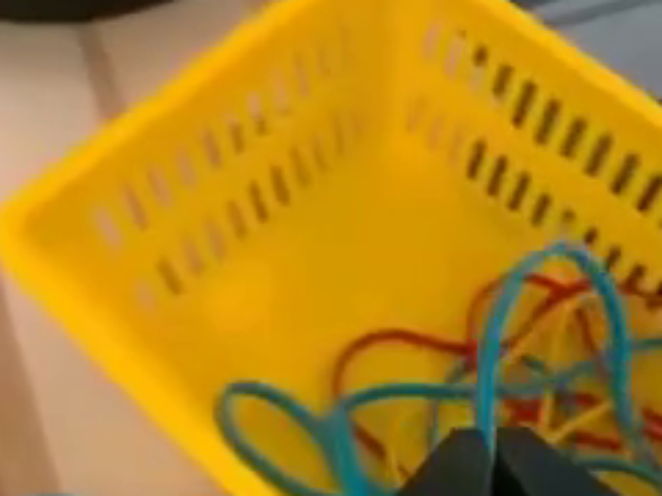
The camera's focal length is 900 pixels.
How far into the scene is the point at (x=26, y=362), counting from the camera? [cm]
21.7 cm.
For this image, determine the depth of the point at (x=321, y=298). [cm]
22.0 cm.
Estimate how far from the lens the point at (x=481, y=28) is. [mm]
198 mm.
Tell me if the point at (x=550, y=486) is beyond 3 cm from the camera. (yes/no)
Yes.
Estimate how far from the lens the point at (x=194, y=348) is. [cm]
21.1 cm.
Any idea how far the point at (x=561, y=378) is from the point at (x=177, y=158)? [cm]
9.7 cm.
